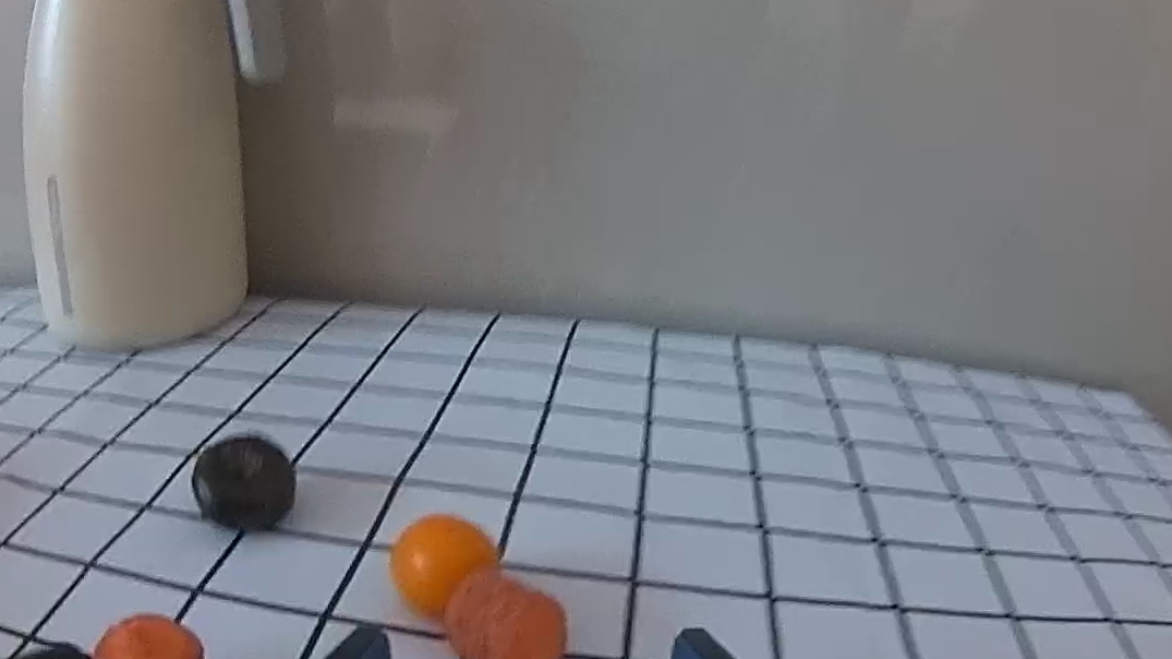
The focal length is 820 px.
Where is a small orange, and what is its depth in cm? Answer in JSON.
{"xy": [436, 550], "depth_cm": 23.9}
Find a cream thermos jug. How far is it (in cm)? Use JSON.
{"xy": [140, 9], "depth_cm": 33.9}
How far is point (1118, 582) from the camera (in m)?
0.269
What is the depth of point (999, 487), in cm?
33.2
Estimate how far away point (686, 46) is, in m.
0.406
